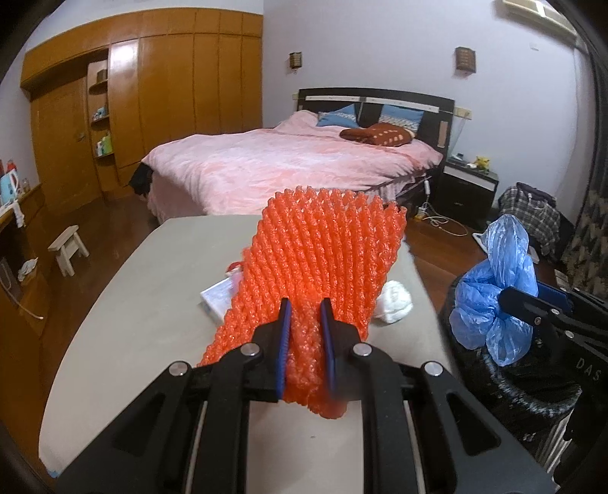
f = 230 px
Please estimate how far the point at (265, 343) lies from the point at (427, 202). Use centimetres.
About 193.7 centimetres.
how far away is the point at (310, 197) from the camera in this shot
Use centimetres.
About 14.7 centimetres.
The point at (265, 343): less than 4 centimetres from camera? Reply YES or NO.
NO.
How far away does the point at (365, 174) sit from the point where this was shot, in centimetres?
About 99.9 centimetres.
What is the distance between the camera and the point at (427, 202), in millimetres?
About 1690 millimetres.
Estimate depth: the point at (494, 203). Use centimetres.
About 157.1 centimetres.
